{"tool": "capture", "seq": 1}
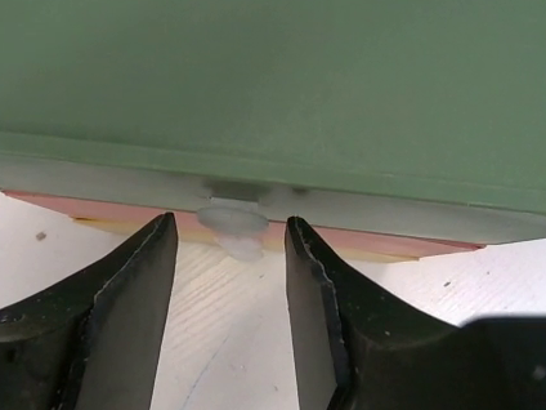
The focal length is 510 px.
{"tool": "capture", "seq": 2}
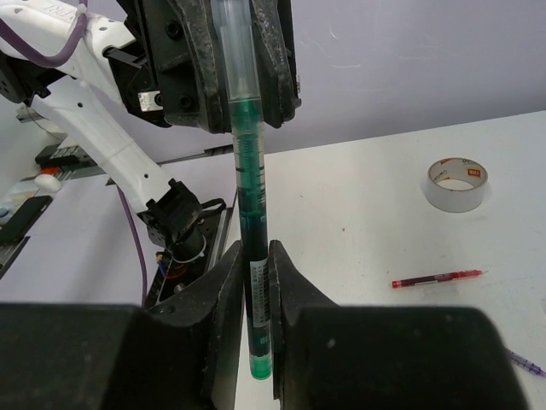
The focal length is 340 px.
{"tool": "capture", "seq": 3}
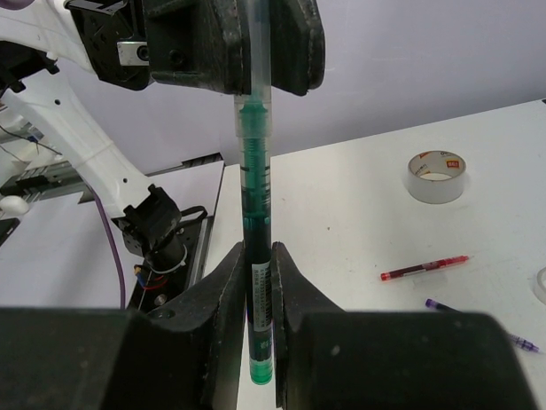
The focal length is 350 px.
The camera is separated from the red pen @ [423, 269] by 18.0 in.
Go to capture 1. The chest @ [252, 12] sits 4.8 in from the camera.
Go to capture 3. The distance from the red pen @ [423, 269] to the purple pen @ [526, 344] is 5.3 in.
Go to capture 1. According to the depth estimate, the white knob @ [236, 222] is 6.0 in from the camera.
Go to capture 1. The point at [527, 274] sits 13.2 in from the camera.
